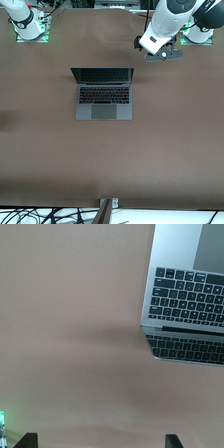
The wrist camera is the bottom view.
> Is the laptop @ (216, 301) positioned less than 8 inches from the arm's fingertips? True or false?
False.
